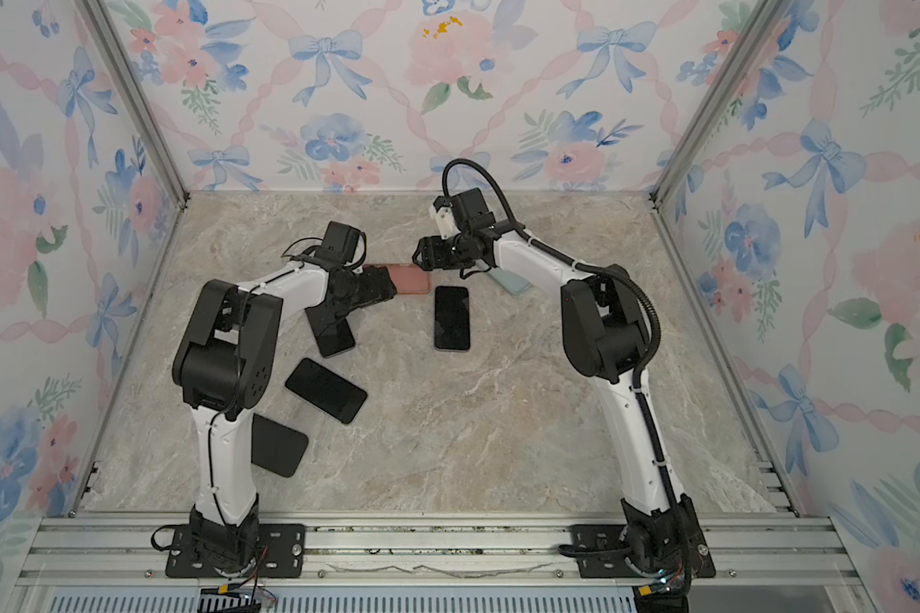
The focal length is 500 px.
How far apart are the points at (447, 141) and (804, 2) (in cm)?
66.8
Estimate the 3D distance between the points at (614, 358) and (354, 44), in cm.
72.5
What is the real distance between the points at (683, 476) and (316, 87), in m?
0.980
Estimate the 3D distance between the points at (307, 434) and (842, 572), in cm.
84.4
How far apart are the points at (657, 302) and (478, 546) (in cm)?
60.9
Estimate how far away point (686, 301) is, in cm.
106.7
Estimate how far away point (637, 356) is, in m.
0.635
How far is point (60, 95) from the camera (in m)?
0.829
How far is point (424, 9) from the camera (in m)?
0.928
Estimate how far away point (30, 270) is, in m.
0.746
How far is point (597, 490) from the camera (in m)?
0.819
